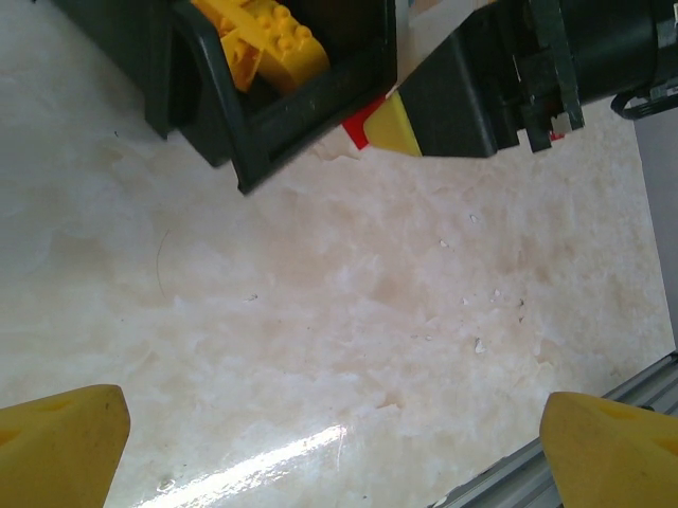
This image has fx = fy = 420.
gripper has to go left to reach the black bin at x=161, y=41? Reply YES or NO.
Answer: YES
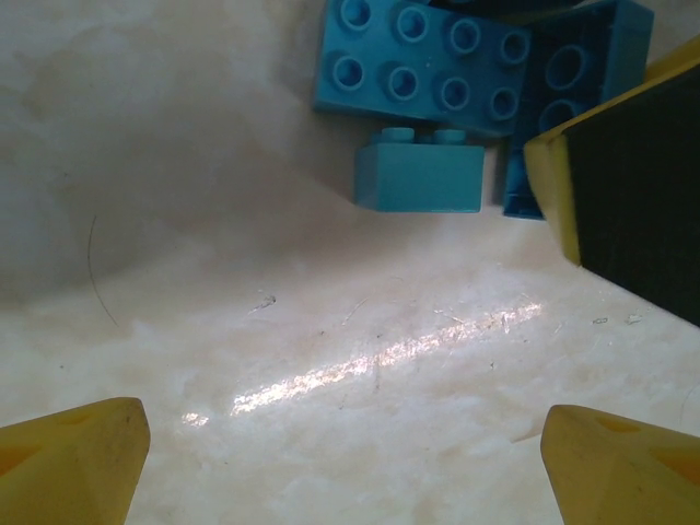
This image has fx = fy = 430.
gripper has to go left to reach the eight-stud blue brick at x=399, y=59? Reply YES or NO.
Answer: NO
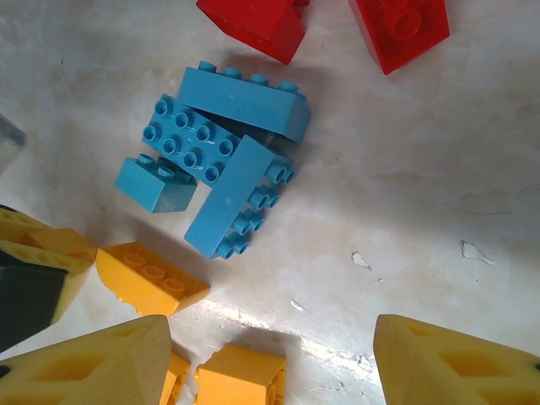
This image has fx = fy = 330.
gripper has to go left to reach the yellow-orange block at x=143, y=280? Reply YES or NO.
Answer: YES
